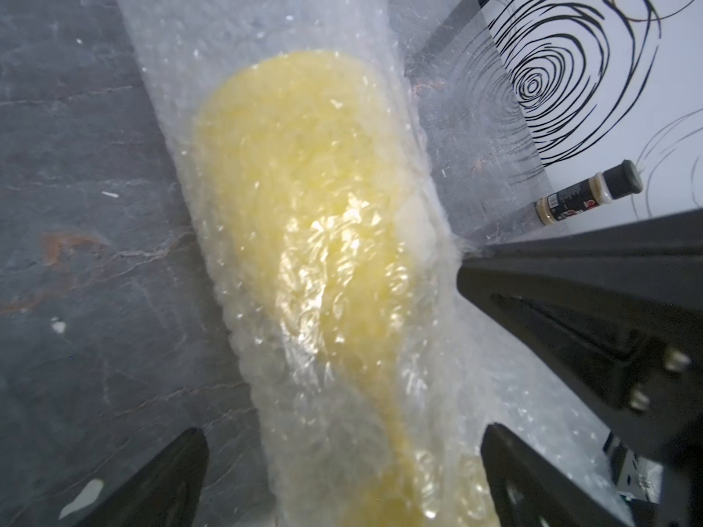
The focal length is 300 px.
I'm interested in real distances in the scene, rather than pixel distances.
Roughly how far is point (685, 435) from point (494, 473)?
63 millimetres

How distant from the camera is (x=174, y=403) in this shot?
11.4cm

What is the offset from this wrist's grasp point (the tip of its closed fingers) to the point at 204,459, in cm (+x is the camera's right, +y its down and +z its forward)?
(-4.4, 0.7, -0.4)

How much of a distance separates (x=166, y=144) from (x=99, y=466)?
12.4 cm

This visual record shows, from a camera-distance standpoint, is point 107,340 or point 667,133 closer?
point 107,340

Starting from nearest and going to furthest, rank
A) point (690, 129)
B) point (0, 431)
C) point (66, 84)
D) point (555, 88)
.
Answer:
point (0, 431) < point (66, 84) < point (690, 129) < point (555, 88)

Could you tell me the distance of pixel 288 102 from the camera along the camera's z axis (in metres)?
0.089

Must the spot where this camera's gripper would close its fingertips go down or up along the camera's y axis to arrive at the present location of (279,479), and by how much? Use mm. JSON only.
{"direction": "down", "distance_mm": 39}

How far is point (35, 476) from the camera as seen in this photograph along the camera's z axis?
8.7 cm

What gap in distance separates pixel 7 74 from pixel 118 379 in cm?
11.6

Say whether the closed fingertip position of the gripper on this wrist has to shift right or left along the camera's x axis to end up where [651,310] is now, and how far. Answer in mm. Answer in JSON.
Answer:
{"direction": "right", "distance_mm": 82}

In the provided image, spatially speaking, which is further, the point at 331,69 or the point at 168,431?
the point at 168,431

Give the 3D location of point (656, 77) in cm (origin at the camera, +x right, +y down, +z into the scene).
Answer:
(47.6, -27.1, 47.7)

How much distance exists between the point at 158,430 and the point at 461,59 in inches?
19.50

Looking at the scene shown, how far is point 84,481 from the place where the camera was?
0.093 metres

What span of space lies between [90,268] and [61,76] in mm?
78

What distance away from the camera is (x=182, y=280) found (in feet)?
0.415

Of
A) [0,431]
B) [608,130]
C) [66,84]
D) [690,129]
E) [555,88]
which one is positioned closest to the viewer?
[0,431]

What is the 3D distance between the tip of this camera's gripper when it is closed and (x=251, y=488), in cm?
6.2

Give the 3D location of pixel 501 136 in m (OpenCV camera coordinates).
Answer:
(0.215, -0.170, 0.432)

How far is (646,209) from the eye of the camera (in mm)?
503

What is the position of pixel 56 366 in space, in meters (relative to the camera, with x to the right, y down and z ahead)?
(-0.100, 0.033, 0.096)

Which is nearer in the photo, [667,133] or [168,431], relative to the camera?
[168,431]

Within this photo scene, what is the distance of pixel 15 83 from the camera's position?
0.355 ft

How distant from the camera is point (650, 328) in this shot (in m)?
0.082

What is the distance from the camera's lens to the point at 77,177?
0.113 metres

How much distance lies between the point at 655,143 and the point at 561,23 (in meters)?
0.260
